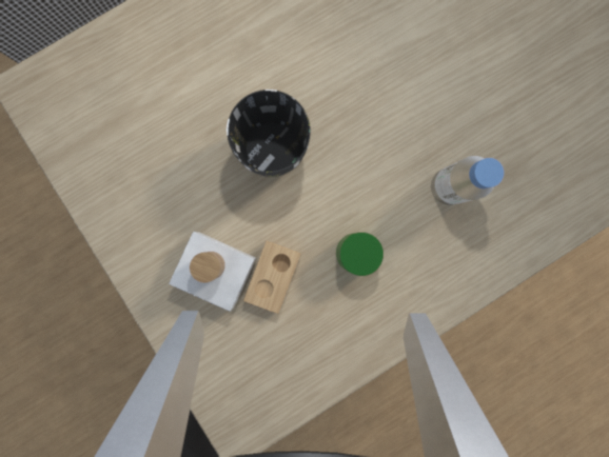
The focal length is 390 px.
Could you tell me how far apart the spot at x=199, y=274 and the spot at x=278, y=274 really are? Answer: roughly 9.5 centimetres
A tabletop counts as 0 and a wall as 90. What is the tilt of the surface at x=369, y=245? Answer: roughly 0°
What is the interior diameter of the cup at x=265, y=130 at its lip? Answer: roughly 8.5 centimetres
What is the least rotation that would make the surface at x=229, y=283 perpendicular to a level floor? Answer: roughly 90°
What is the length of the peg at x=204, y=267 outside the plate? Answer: roughly 3.2 centimetres
